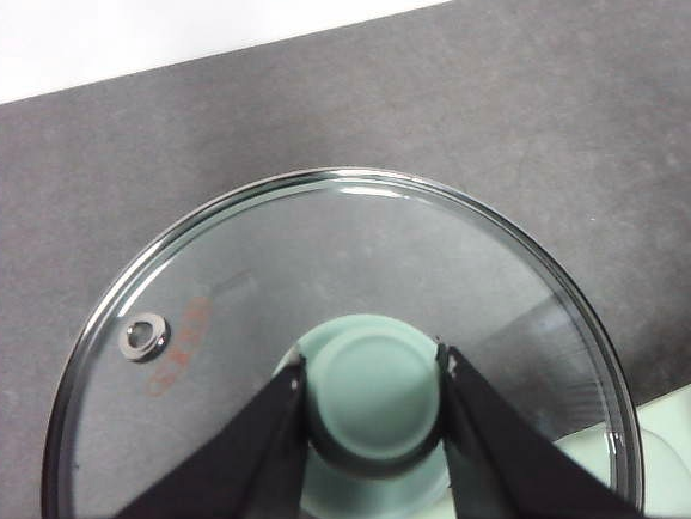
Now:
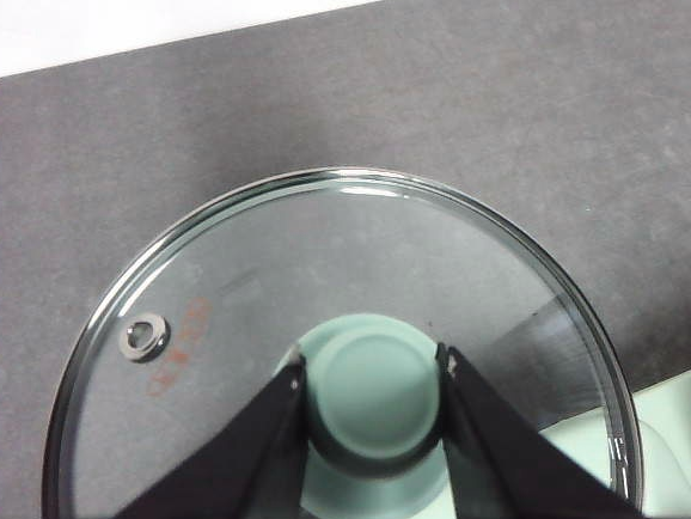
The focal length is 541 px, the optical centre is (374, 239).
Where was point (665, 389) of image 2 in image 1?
[675, 399]
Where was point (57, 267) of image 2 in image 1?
[67, 288]
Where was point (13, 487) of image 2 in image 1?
[25, 509]
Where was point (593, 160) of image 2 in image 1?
[597, 170]
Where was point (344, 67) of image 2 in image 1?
[347, 84]
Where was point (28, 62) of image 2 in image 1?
[36, 87]
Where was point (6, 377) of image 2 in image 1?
[17, 398]
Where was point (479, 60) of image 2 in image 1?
[480, 73]
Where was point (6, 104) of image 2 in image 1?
[15, 128]
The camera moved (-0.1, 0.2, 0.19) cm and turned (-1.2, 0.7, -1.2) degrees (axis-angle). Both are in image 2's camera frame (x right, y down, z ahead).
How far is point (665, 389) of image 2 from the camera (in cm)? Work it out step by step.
In image 1: (675, 399)
Lens distortion: small
With the camera's turn undone = (675, 399) rotated by (1.2, -0.7, 1.2) degrees = (661, 392)
Disparity in x = 661 - 665 = -4 px, too small to triangulate
Depth ~ 30.6 cm
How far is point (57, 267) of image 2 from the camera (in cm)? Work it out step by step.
In image 1: (67, 288)
Lens distortion: small
With the camera's turn undone = (67, 288) rotated by (1.2, -0.7, 1.2) degrees = (58, 270)
Disparity in y = 270 - 267 = 3 px, too small to triangulate
Depth ~ 36.2 cm
